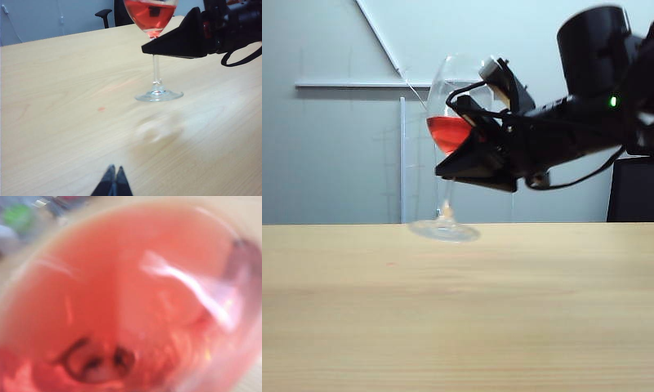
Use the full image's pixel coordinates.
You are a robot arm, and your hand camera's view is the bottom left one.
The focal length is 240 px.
Tell me how far into the scene point 240,357 sits, measured from the camera. Give it in millimetres.
That's 198 millimetres.

I need to know if point 241,329 is closer than 100 millimetres to the camera.
Nope

Point 42,220 is how far from the camera? Give it in millimetres.
Roughly 742 millimetres.

